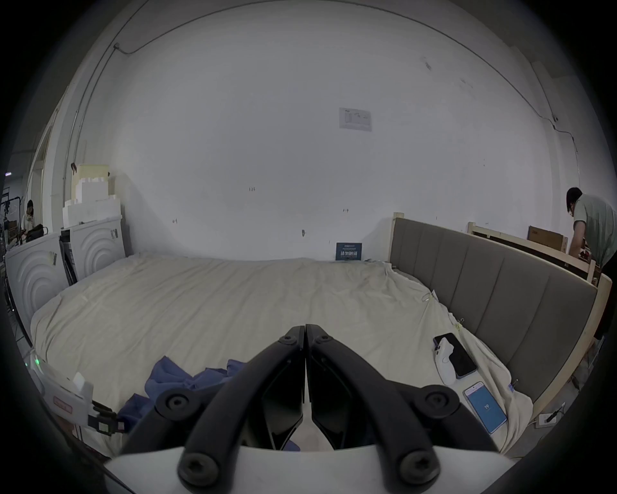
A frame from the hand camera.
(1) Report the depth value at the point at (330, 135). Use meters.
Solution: 1.023 meters
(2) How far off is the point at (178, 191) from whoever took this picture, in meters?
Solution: 1.077 meters
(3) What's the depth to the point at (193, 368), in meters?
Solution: 0.326 meters
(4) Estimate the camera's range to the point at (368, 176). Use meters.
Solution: 1.090 meters
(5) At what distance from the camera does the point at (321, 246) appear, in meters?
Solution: 1.198 meters
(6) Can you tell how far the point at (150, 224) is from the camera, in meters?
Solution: 1.124 meters
